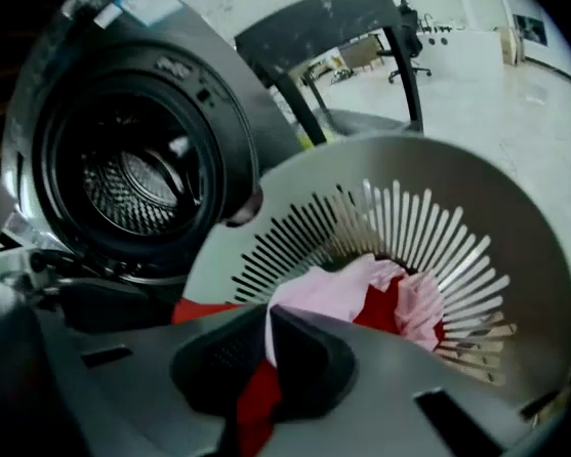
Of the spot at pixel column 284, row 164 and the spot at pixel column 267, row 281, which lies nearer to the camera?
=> The spot at pixel column 284, row 164
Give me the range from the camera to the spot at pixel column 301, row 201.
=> 0.25 meters
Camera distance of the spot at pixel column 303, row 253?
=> 0.33 meters
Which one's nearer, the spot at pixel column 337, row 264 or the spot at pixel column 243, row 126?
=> The spot at pixel column 243, row 126
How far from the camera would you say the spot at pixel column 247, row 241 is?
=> 0.25 meters
